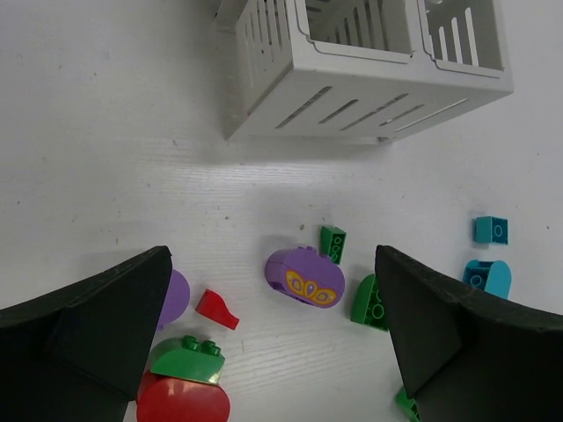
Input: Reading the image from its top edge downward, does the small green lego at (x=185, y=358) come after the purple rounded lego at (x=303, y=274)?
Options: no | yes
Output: yes
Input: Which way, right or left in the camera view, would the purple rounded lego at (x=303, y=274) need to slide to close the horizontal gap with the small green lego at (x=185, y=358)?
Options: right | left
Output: left
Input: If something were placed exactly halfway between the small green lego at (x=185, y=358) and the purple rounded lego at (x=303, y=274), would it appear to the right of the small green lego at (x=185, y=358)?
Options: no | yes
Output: yes
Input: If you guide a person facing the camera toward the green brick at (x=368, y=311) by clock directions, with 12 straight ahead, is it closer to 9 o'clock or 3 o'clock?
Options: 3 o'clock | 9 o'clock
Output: 9 o'clock
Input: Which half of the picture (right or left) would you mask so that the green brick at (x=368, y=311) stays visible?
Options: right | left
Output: left
